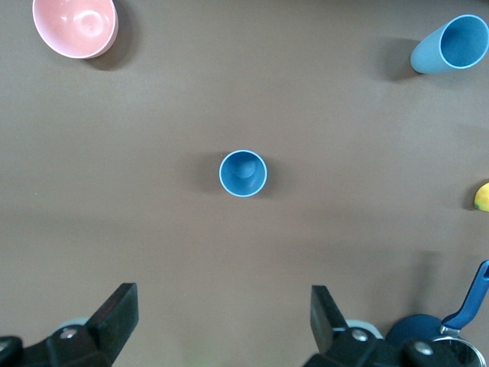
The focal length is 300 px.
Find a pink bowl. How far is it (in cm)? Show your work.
Position in the image: (79, 28)
Opposite edges: (37, 29), (117, 29)
Size in the image = 117 - 37 = 80 px
Actual size ≈ 13.3 cm
Depth = focal length × actual size / size in the image = 300 × 13.3 / 80 = 49.9 cm
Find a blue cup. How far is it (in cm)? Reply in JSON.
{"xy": [457, 45], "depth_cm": 50.5}
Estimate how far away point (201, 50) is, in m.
0.550
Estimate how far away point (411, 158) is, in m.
0.592
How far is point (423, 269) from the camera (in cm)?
63.9
